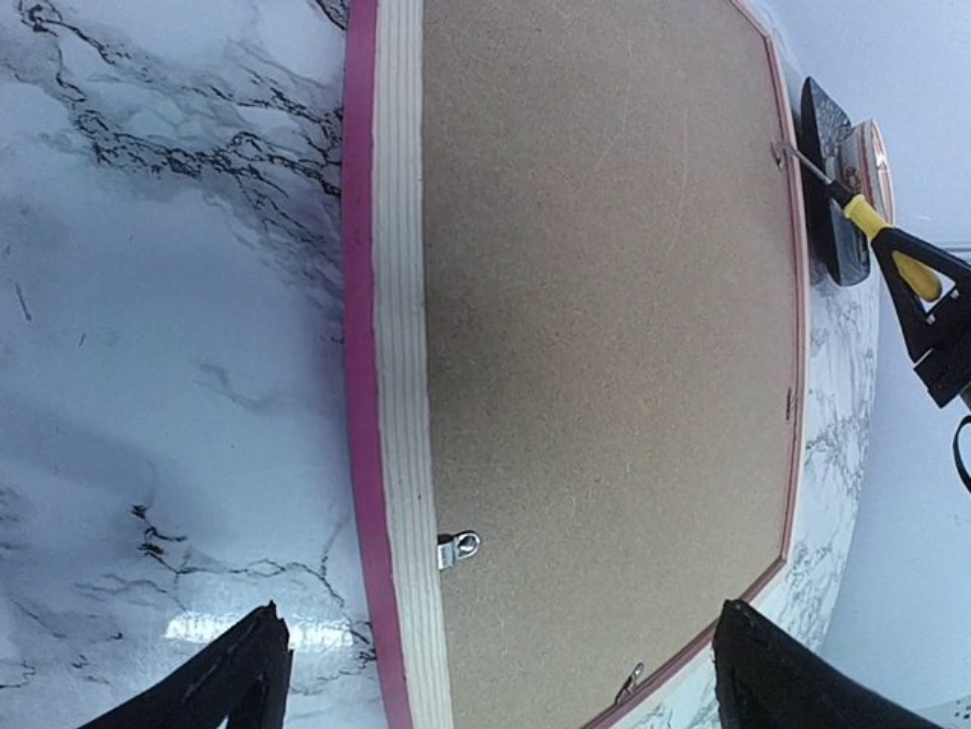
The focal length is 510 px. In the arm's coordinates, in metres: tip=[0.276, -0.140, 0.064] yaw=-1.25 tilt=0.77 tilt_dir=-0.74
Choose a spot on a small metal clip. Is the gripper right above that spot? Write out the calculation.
Small metal clip: pixel (457, 547)
Where the gripper would land: (395, 569)
Error right in the image ≈ 0.023 m
Error up in the image ≈ -0.001 m
Image right, in the arm's axes = (cos(yaw), sin(yaw)) = (cos(-1.25), sin(-1.25)) = (0.315, -0.949)
Image up, in the arm's axes = (-sin(yaw), cos(yaw)) = (0.949, 0.315)
Move = error right · image right + error up · image up = 0.023 · (0.315, -0.949) + (-0.001) · (0.949, 0.315) = (0.006, -0.022) m
Target = tip + move = (0.276, -0.140) + (0.006, -0.022) = (0.282, -0.162) m
Distance to move = √(0.006² + (-0.022)²) = 0.023 m
Lined up (within 0.02 m)? 0.023 ≥ 0.02, so no
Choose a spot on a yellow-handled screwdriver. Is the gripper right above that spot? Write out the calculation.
Yellow-handled screwdriver: pixel (921, 280)
Where the gripper would land: (395, 569)
Error right in the image ≈ 0.284 m
Error up in the image ≈ 0.093 m
Image right, in the arm's axes = (cos(yaw), sin(yaw)) = (cos(-1.25), sin(-1.25)) = (0.315, -0.949)
Image up, in the arm's axes = (-sin(yaw), cos(yaw)) = (0.949, 0.315)
Move = error right · image right + error up · image up = 0.284 · (0.315, -0.949) + 0.093 · (0.949, 0.315) = (0.178, -0.240) m
Target = tip + move = (0.276, -0.140) + (0.178, -0.240) = (0.454, -0.380) m
Distance to move = √(0.178² + (-0.240)²) = 0.299 m
Lined up (within 0.02 m)? 0.299 ≥ 0.02, so no
